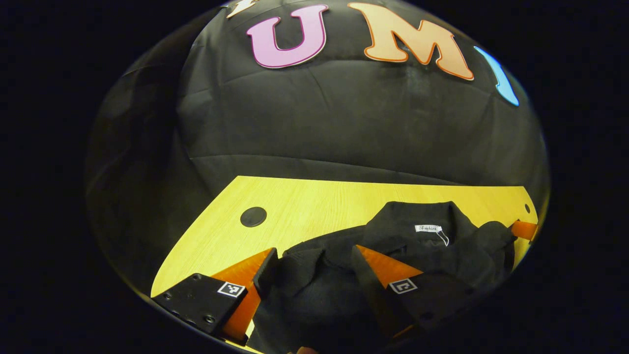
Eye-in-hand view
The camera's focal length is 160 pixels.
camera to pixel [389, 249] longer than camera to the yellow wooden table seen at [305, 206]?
no

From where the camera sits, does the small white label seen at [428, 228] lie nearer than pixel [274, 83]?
yes

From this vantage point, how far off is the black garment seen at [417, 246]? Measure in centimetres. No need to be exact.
16 centimetres

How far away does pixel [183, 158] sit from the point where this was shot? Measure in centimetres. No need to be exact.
51 centimetres

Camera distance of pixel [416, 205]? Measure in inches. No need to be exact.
9 inches

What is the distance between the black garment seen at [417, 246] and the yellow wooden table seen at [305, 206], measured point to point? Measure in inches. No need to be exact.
8 inches

